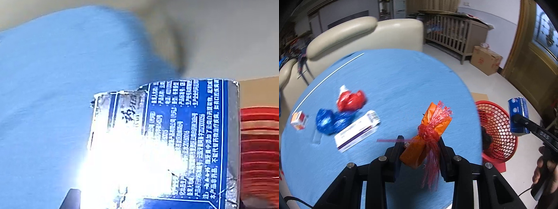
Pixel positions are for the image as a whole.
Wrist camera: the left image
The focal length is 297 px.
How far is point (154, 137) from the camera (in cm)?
10.3
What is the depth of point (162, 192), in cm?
9.5
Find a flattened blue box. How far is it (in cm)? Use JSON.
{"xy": [163, 195], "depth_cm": 9.5}
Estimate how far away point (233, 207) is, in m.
0.091
